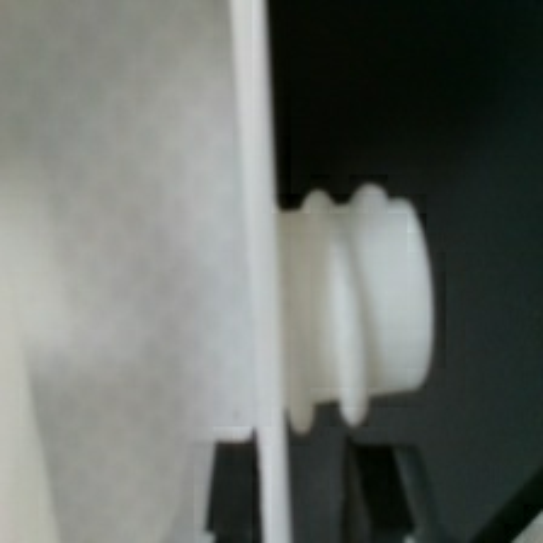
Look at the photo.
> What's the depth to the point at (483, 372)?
4.5 inches
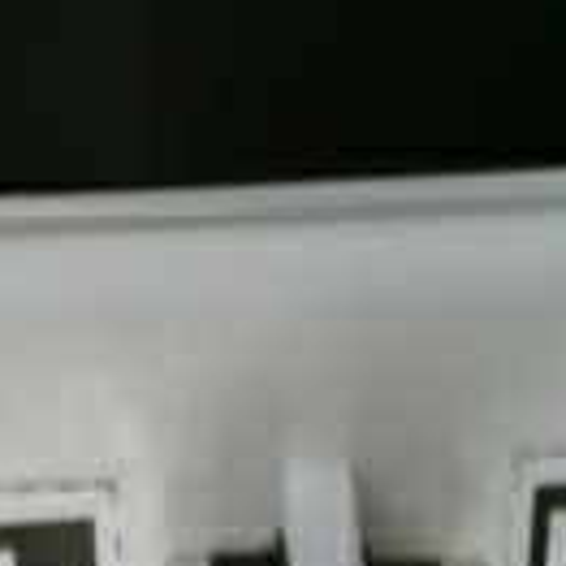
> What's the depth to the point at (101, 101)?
5.1 inches
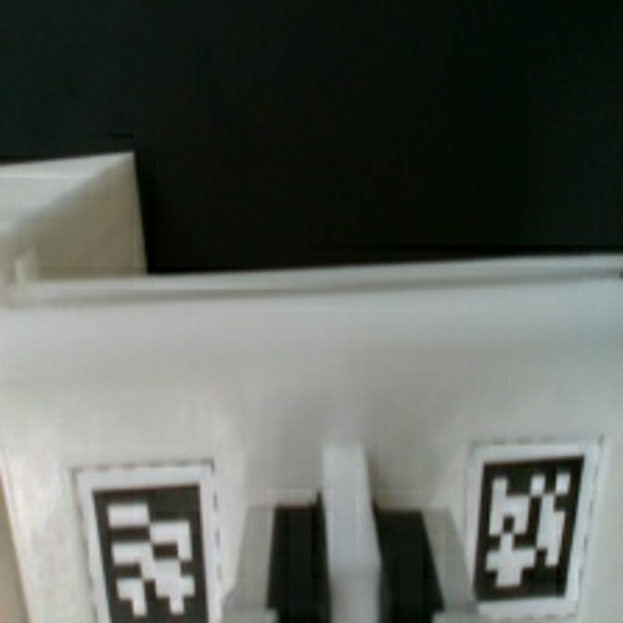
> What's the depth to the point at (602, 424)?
4.3 inches
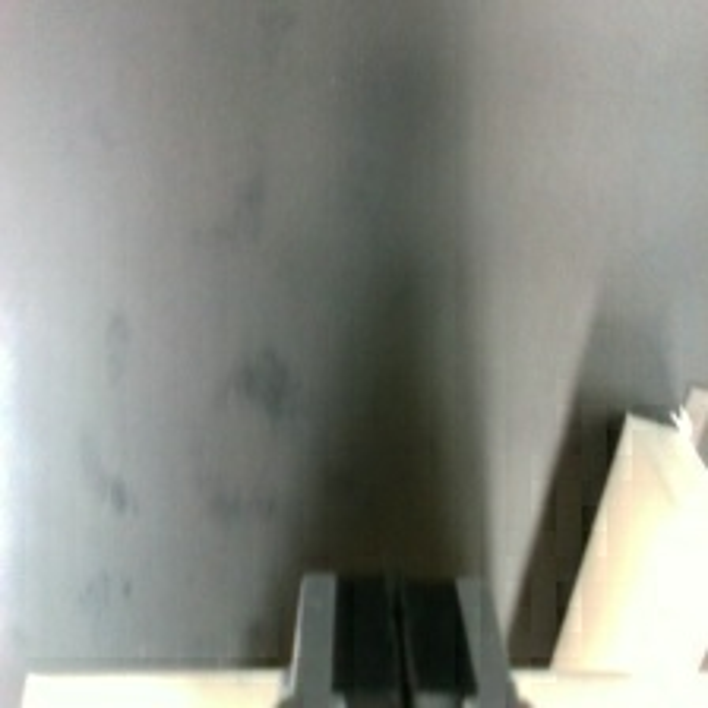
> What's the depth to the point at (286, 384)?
6.0 inches
